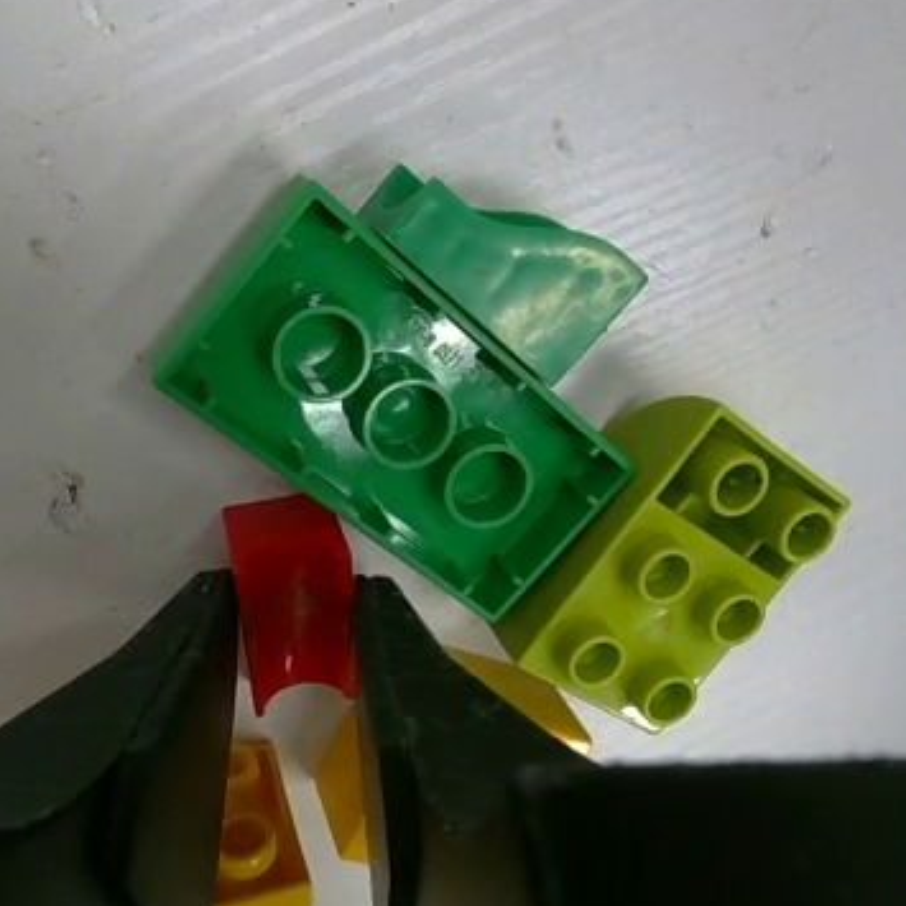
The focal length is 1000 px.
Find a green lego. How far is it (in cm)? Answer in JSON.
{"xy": [325, 356], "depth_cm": 12.8}
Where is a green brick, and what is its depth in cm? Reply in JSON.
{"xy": [534, 282], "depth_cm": 12.4}
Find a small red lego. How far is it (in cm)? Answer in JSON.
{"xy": [289, 555], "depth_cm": 13.7}
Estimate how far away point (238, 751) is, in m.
0.158
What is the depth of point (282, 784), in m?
0.156
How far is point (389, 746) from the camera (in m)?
0.084
